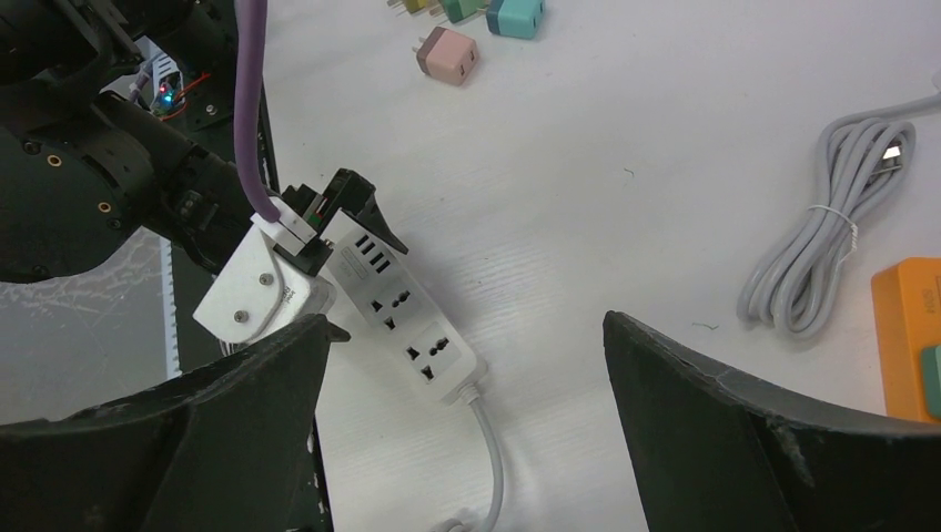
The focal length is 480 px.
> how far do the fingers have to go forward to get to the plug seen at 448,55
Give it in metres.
Around 0.349 m forward.
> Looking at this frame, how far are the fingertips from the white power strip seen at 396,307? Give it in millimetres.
Looks like 225 mm.
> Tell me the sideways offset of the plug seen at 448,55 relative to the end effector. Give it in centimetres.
It's 1.6 cm left.
